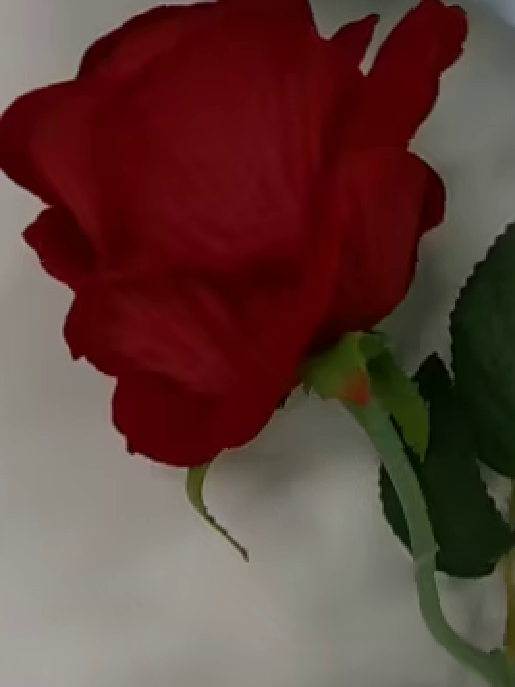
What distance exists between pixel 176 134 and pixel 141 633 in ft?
0.377

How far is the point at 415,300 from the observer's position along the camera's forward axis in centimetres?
17.8

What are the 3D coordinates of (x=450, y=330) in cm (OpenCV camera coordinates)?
(4.3, -0.3, 16.9)

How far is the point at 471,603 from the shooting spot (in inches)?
7.09

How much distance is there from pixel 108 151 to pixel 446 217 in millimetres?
94

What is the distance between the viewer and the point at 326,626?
17.6cm

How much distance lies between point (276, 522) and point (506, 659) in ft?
0.211

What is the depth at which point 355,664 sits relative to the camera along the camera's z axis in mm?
177

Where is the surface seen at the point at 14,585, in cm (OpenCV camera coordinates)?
(-5.5, 5.5, 16.7)

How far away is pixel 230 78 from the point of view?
0.110m

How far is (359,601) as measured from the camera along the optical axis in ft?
0.580

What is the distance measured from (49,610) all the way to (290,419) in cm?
7.0

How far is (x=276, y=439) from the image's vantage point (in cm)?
17.4

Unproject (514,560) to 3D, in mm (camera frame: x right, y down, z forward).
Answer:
(60, 51, 173)

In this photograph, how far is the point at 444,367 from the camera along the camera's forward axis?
0.576 feet

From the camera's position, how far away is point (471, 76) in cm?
18.0

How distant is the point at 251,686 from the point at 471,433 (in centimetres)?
7.9

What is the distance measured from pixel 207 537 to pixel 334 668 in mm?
45
